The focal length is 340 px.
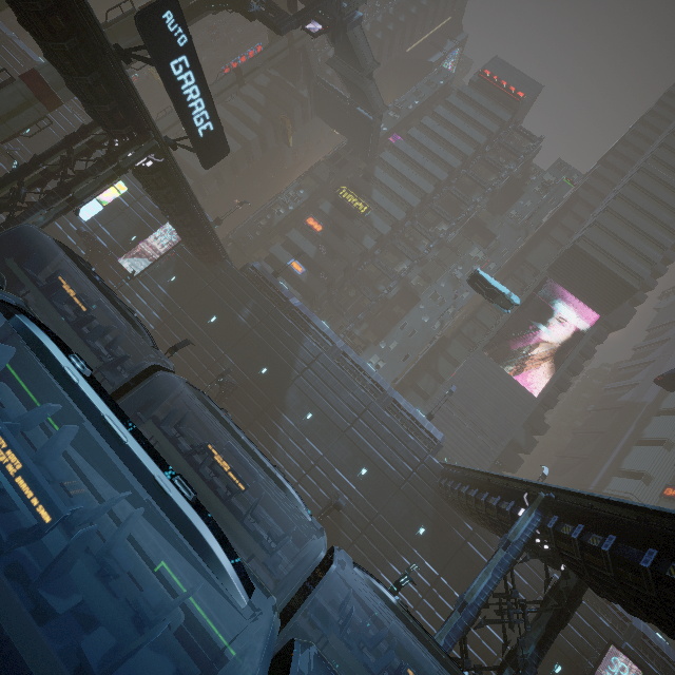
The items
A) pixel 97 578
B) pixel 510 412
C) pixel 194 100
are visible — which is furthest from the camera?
pixel 510 412

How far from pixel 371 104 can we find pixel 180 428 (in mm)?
42782

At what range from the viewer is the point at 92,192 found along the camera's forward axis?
18953 millimetres

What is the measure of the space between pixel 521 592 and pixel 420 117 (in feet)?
199

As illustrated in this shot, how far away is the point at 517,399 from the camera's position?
39.7 metres

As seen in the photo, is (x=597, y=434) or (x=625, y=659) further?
(x=597, y=434)

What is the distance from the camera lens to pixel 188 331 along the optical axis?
97.3 feet

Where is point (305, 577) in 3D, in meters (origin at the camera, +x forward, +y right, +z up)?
(9.71, -0.93, -6.90)

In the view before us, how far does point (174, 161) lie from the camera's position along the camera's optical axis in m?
20.2

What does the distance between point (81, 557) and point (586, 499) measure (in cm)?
1464

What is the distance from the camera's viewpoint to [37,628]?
3775 mm

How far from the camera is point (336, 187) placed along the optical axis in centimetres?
4959

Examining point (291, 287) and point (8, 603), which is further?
point (291, 287)

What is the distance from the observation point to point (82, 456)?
33.8 ft

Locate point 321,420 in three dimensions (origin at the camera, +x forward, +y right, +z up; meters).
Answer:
(27.89, -1.35, -6.84)

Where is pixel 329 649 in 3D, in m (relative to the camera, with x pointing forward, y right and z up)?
(11.05, -0.26, -10.21)

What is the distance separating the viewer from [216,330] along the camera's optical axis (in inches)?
1177

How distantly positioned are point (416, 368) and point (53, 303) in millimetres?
37728

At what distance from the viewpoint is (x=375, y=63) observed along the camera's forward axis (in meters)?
34.9

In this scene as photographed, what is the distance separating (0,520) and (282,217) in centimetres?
4574

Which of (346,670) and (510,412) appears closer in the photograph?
(346,670)

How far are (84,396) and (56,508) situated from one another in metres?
1.79

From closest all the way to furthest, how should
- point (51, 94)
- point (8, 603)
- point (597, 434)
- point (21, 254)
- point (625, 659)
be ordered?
point (8, 603), point (21, 254), point (51, 94), point (625, 659), point (597, 434)
